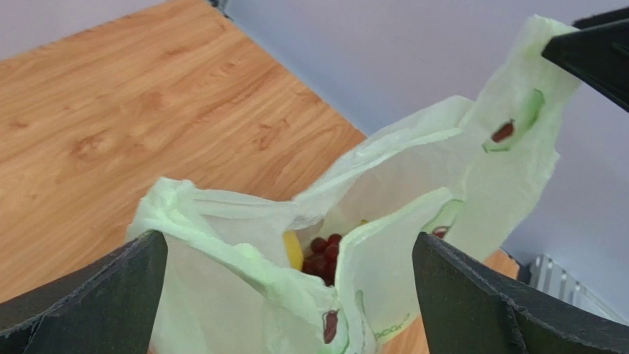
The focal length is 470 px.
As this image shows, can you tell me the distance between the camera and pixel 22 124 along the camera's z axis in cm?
49.1

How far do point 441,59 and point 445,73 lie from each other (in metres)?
0.022

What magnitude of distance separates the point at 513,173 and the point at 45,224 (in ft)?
1.379

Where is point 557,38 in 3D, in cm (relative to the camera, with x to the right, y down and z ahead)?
(14.4, -8.2, 28.2)

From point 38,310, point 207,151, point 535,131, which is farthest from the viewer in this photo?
point 207,151

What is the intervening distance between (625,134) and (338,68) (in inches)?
16.96

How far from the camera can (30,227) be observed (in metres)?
0.432

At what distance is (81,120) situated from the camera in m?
0.529

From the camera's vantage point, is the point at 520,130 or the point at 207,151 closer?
the point at 520,130

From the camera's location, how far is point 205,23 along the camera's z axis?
29.30 inches

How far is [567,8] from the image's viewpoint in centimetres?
60.2

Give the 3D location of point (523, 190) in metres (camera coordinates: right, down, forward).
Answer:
(0.145, 0.010, 0.329)

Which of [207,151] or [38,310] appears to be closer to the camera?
[38,310]

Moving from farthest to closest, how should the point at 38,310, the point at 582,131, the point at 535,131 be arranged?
the point at 582,131
the point at 535,131
the point at 38,310

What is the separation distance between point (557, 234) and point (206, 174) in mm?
564

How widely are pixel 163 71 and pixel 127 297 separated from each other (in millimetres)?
579

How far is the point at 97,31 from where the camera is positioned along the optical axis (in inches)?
24.57

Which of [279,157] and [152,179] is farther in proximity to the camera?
[279,157]

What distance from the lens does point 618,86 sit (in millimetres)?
274

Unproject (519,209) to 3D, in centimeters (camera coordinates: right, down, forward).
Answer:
(14.5, 2.4, 33.6)

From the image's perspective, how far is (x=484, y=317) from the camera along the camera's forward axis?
9.8 centimetres

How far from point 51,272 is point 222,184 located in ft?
0.716

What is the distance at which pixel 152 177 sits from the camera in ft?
1.741
